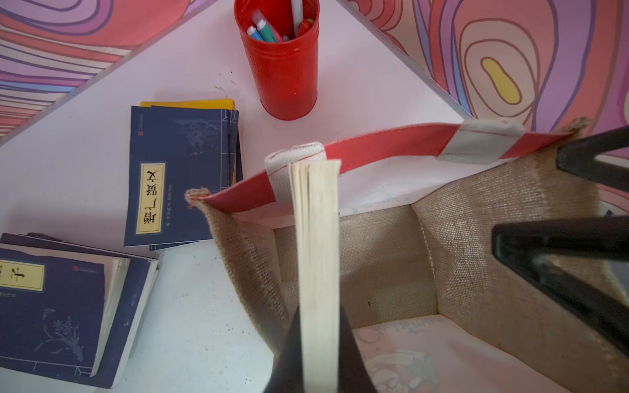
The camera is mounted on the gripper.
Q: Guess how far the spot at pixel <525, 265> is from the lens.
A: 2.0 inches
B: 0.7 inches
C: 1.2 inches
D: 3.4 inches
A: D
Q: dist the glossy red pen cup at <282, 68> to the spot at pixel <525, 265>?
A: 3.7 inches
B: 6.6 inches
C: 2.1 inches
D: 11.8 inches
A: D
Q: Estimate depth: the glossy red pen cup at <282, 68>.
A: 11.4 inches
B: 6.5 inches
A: A
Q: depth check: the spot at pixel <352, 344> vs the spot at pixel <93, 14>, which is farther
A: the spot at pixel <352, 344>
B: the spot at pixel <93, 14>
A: B
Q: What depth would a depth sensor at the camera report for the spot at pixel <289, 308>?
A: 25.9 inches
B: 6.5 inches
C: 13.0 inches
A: C
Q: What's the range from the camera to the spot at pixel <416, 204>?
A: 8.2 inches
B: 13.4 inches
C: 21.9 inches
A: B
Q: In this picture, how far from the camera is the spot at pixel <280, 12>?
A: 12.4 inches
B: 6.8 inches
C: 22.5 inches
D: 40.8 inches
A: A
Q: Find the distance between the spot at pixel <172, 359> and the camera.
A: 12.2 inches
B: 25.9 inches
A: A
